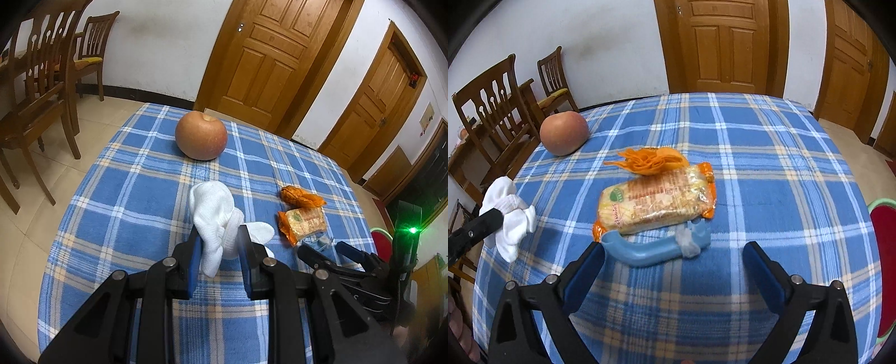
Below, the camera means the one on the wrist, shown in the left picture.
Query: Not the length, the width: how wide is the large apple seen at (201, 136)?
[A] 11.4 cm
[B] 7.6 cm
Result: [B]
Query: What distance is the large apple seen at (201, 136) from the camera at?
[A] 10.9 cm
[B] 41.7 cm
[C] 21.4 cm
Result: [C]
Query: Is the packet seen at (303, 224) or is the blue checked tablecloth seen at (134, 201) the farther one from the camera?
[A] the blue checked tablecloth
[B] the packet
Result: [B]
